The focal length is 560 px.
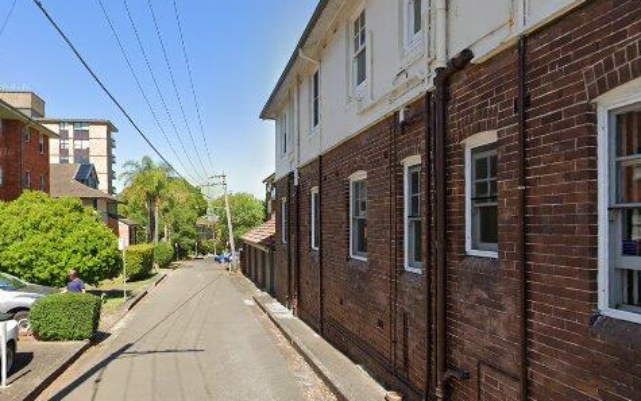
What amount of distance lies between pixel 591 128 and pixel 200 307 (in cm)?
1881

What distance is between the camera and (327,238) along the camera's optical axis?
1281 cm

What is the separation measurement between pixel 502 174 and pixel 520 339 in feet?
4.81

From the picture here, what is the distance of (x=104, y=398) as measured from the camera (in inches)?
329

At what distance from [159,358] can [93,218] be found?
12333mm

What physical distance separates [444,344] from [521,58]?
3187 millimetres

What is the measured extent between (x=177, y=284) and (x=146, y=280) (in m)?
3.11

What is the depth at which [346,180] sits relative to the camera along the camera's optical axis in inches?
443

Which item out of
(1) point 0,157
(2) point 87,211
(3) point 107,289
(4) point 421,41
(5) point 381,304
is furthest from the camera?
(1) point 0,157

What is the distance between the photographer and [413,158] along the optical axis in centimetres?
764

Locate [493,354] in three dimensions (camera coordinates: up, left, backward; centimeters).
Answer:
(-146, -163, -532)

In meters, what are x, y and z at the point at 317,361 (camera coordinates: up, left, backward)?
(-3.00, 0.06, -10.27)

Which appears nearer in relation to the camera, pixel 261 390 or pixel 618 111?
pixel 618 111

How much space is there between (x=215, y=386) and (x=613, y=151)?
285 inches

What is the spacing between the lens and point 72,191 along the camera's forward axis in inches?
1832

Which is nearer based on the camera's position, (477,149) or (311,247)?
(477,149)

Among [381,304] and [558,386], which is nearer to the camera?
[558,386]

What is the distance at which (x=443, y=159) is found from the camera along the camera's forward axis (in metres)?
6.36

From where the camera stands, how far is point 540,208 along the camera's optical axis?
462 cm

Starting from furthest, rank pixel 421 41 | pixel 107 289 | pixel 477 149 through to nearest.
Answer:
pixel 107 289 > pixel 421 41 > pixel 477 149

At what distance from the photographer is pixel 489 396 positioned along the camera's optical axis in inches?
212

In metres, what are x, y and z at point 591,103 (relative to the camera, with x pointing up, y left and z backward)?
(0.68, -1.89, -4.07)

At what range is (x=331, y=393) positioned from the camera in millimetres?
8713
